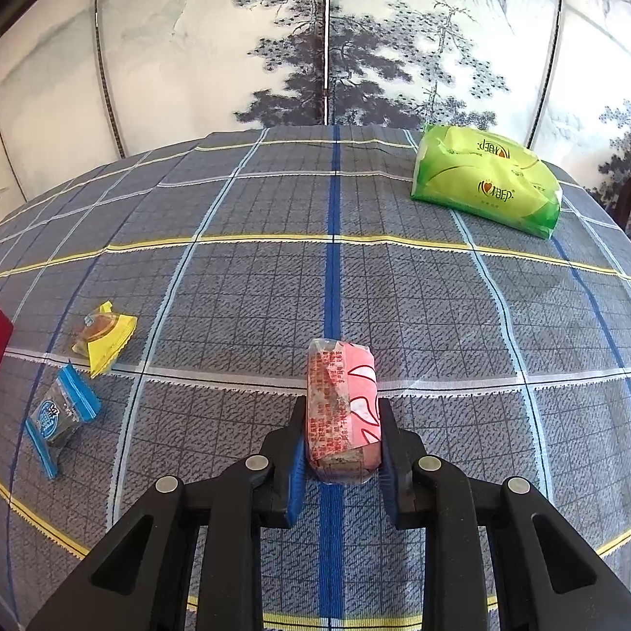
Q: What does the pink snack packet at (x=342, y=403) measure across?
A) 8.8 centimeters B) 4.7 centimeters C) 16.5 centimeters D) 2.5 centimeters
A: D
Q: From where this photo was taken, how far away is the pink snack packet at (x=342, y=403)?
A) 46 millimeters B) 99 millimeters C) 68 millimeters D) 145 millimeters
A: B
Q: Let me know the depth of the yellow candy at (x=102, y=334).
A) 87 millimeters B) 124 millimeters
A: B
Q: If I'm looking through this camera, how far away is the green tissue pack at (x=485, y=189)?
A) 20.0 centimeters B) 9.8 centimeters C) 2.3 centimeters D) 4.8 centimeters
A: A
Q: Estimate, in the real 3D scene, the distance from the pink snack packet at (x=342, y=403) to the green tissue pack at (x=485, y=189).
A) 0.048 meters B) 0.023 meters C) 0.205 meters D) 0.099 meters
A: C
